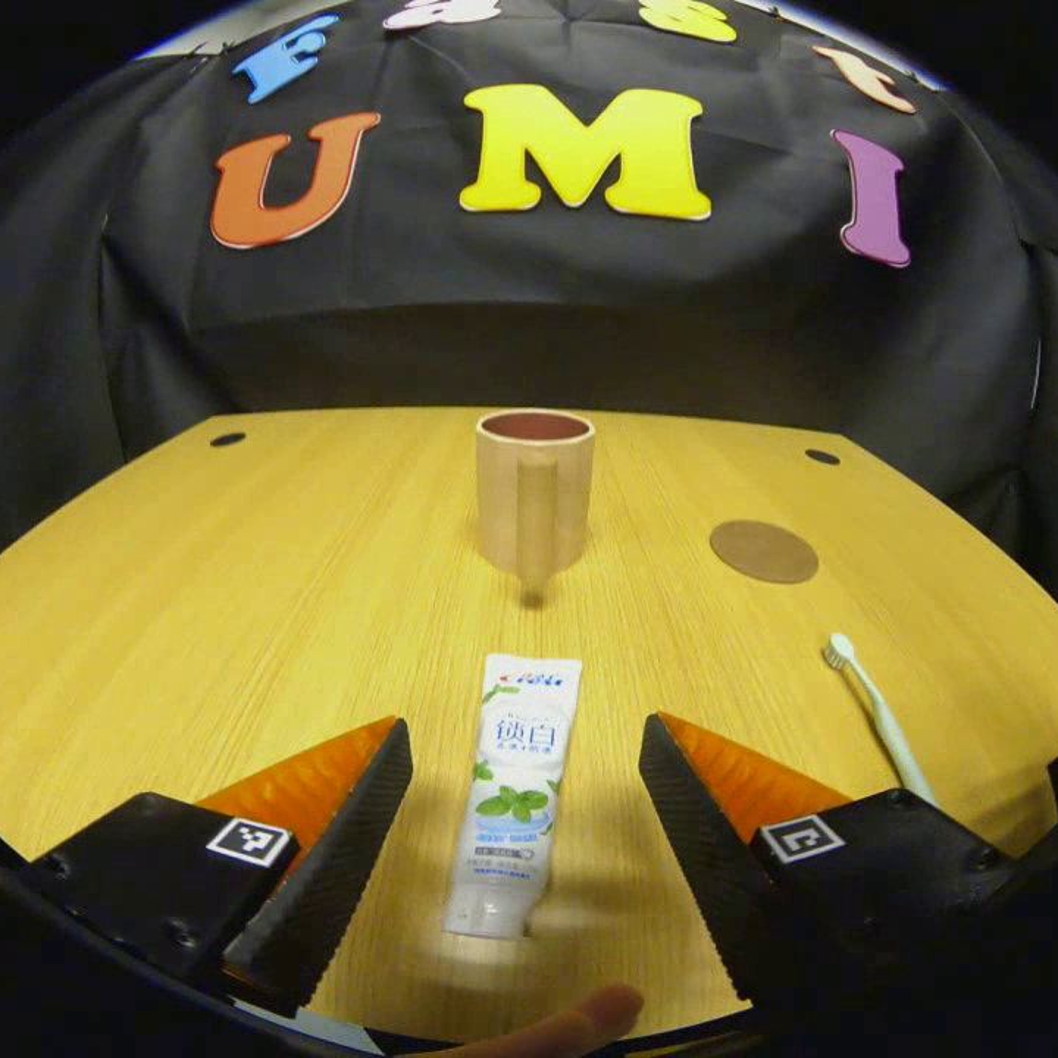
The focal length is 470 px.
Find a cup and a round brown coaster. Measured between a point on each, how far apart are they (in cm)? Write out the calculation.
Cup: pixel (525, 531), depth ~ 25.4 cm
Round brown coaster: pixel (760, 548), depth ~ 32.9 cm
Difference in the image plane ~ 17.9 cm
Depth difference = 32.9 - 25.4 = 7.5 cm
Straight-line distance = sqrt(difference in the image plane**2 + depth difference**2) = sqrt(17.9**2 + 7.5**2) = 19.4 cm
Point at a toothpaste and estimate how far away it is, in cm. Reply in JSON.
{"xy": [531, 685], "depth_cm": 21.1}
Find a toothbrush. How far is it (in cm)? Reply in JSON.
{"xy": [838, 651], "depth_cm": 22.3}
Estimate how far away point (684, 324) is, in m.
0.53
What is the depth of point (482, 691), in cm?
21.3
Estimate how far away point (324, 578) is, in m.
0.28
